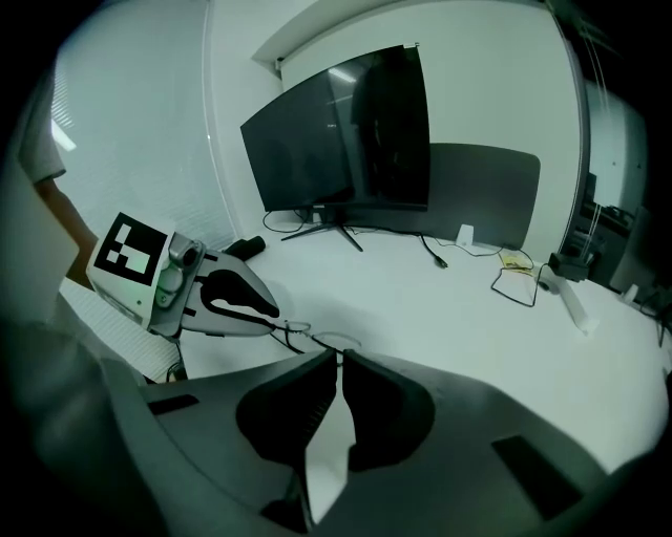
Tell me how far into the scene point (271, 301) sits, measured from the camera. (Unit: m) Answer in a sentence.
Point (271, 301) appears at a camera distance of 0.189 m.
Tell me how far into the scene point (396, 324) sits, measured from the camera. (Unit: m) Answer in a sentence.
Point (396, 324) appears at a camera distance of 0.214 m.
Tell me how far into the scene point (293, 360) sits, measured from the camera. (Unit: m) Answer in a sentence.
Point (293, 360) appears at a camera distance of 0.087 m.
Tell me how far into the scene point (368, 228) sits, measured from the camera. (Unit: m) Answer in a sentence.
Point (368, 228) appears at a camera distance of 0.547 m.
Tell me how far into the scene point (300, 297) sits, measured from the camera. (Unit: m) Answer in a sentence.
Point (300, 297) appears at a camera distance of 0.299 m.
